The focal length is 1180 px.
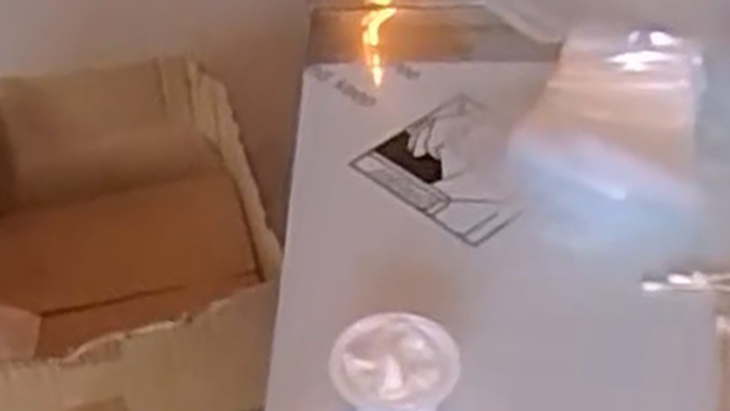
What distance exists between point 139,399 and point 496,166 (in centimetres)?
50.2

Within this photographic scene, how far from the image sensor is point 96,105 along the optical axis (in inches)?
51.19

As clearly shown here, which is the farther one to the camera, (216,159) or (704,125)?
(216,159)

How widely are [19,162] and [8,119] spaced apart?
3.74 inches

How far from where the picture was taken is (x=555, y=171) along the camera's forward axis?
24.34 inches

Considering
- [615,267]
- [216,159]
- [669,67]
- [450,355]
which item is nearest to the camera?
[450,355]

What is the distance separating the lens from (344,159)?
65.5 cm

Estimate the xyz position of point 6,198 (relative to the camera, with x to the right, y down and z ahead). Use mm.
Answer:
(-407, -7, 1308)

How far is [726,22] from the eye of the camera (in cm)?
69.3

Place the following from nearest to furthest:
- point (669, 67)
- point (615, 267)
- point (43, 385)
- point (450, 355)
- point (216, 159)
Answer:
point (450, 355) → point (615, 267) → point (669, 67) → point (43, 385) → point (216, 159)

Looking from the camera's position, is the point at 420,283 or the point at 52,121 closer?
the point at 420,283

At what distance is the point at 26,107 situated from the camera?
1296 mm

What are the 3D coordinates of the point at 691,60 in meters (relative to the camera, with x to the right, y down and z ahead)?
(0.173, -0.078, 0.648)

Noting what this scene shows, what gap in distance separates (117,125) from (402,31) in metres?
0.629

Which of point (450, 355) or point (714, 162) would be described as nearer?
point (450, 355)

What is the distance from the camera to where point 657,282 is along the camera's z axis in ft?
1.883

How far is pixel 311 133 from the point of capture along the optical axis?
2.226ft

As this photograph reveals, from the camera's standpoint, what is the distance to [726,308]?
1.838 ft

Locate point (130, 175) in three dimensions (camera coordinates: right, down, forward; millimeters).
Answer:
(-269, -34, 1331)

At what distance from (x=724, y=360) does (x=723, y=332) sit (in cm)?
1.6

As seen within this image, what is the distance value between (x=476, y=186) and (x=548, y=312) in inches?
3.35

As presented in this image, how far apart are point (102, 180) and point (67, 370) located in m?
0.416

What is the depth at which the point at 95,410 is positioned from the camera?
1.008m
